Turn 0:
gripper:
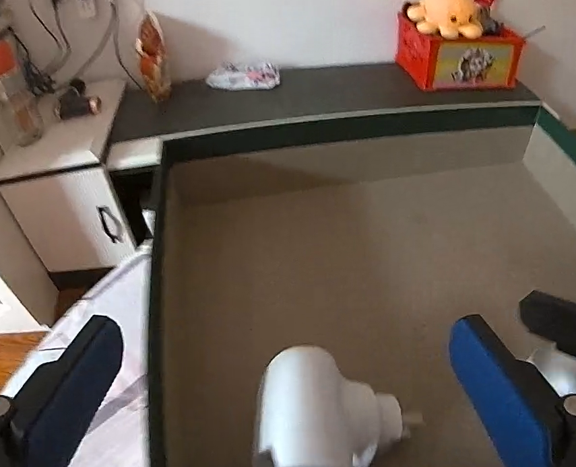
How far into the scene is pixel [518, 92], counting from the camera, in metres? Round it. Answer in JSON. {"estimate_m": 1.02}
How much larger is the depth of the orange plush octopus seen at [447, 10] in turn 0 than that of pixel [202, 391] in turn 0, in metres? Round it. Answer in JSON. {"estimate_m": 0.70}
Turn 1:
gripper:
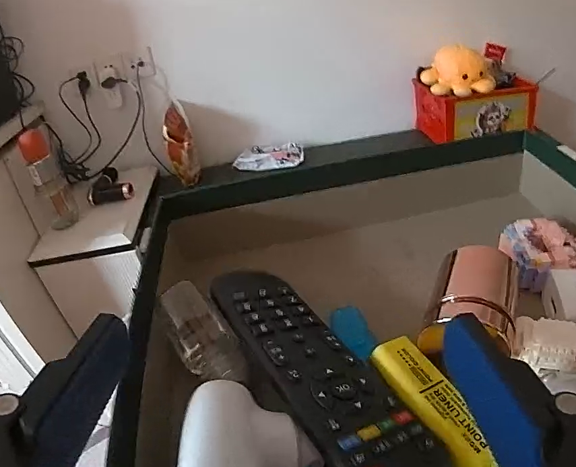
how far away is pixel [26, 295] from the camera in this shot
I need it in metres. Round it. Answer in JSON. {"estimate_m": 0.85}
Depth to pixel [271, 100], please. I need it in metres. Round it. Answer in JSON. {"estimate_m": 1.13}
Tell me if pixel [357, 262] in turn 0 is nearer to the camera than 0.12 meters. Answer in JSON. {"estimate": false}
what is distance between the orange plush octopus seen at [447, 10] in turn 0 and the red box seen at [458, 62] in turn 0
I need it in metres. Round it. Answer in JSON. {"estimate_m": 0.15}
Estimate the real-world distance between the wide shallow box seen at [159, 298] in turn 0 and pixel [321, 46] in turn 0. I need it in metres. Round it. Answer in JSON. {"estimate_m": 1.10}
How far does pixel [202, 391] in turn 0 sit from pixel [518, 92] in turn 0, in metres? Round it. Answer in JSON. {"estimate_m": 1.20}
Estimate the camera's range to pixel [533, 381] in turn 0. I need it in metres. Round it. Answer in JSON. {"estimate_m": 0.08}
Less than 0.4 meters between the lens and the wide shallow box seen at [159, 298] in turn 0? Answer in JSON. {"estimate": true}
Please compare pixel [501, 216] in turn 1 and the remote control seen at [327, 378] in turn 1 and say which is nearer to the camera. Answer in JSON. {"estimate": "remote control seen at [327, 378] in turn 1"}
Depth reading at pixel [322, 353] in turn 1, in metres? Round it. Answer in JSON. {"estimate_m": 0.18}
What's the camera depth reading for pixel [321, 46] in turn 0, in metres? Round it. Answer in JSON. {"estimate_m": 1.10}
